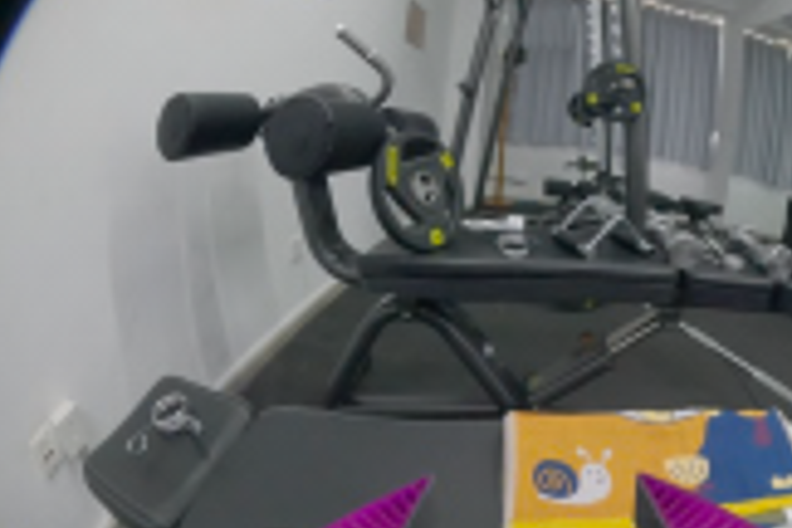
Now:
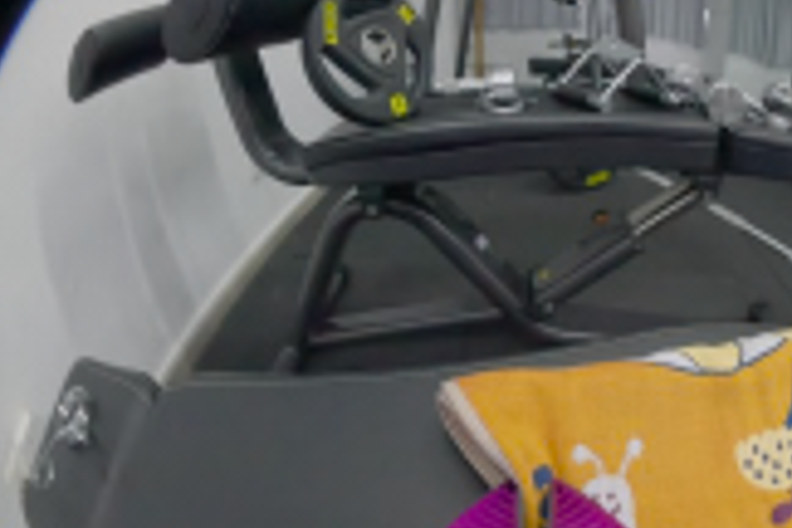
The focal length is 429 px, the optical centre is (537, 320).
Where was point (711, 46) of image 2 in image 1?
[717, 169]
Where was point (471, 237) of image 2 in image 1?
[480, 344]
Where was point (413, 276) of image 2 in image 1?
[425, 370]
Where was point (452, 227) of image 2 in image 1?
[465, 334]
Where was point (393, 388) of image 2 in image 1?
[431, 429]
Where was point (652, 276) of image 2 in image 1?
[633, 389]
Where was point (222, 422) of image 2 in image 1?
[317, 435]
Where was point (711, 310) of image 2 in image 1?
hidden
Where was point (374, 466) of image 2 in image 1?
[418, 465]
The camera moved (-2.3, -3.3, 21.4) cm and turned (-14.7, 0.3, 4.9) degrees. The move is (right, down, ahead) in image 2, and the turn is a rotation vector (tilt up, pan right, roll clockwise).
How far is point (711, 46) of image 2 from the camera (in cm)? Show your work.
In image 1: (717, 169)
Lens distortion: too large to triangulate
Estimated depth ≈ 357.7 cm
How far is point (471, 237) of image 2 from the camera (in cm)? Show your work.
In image 1: (480, 344)
Lens distortion: small
Without the rotation = (480, 344) rotated by (14.7, -0.3, -4.9) degrees = (474, 238)
Disparity in x = 474 - 471 = 3 px, too small to triangulate
Estimated depth ≈ 82.3 cm
